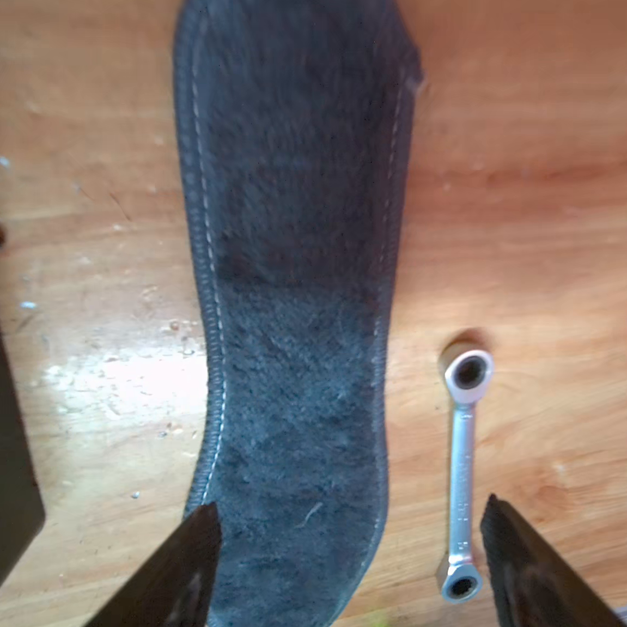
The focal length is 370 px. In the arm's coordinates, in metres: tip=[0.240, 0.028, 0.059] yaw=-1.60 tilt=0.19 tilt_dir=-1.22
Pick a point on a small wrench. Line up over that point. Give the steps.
Small wrench: at (463, 470)
Where the gripper would land: (335, 417)
Error right in the image ≈ 0.056 m
Error up in the image ≈ -0.036 m
Image right, in the arm's axes = (cos(yaw), sin(yaw)) = (cos(-1.60), sin(-1.60)) = (-0.029, -1.000)
Image up, in the arm's axes = (-sin(yaw), cos(yaw)) = (1.000, -0.029)
Move = error right × image right + error up × image up = 0.056 × (-0.029, -1.000) + (-0.036) × (1.000, -0.029) = (-0.038, -0.055) m
Goal = tip + move = (0.240, 0.028) + (-0.038, -0.055) = (0.202, -0.027) m
Distance to move = √((-0.038)² + (-0.055)²) = 0.067 m
Lined up to begin with (within 0.02 m)? 0.067 ≥ 0.02, so no
